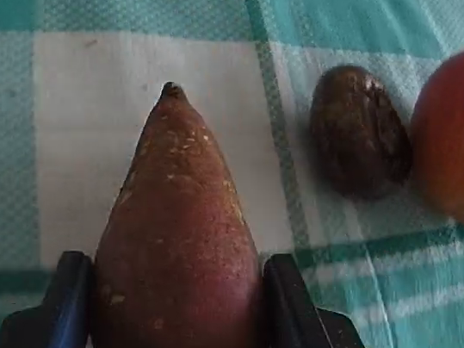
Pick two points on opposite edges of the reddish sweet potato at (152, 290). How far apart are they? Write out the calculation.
True size ≈ 3.4 cm
Endpoints: (92, 298), (259, 277)
Apparent size = sqrt((259 - 92)^2 + (298 - 277)^2) = 168 px
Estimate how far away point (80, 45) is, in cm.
16.9
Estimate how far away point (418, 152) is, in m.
0.17
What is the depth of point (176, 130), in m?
0.12
